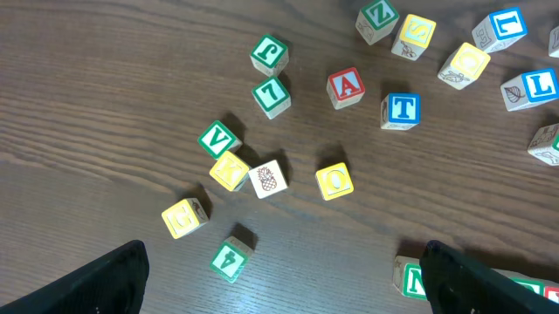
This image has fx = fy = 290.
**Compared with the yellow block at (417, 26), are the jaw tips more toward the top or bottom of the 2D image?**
Bottom

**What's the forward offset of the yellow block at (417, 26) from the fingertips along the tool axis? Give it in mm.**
About 246 mm

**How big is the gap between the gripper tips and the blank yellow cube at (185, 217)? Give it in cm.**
About 20.9 cm

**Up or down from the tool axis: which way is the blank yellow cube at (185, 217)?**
Down

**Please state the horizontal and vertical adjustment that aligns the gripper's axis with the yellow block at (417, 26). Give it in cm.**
Right by 13.9 cm, up by 6.6 cm

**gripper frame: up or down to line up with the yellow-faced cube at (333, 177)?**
Down

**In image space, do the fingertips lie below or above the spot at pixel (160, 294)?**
Above

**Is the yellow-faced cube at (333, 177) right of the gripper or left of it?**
Right

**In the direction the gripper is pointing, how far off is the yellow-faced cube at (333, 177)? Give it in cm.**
About 16.8 cm

